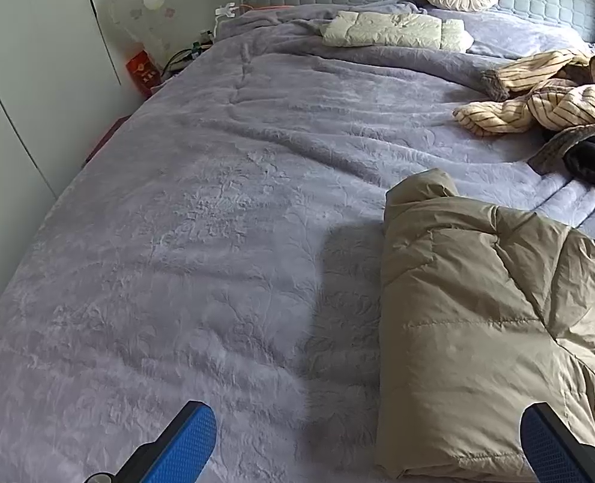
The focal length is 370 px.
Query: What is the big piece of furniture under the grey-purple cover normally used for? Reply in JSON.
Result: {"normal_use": "sleeping or resting"}
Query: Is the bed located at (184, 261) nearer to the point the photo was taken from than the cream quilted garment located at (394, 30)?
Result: yes
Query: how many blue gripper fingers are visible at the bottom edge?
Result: two of them
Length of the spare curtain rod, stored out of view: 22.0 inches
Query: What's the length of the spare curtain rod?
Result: The spare curtain rod is 22.0 inches long.
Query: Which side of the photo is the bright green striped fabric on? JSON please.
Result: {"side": "right", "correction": "the striped fabric is yellowish-tan with dark stripes, not bright green"}
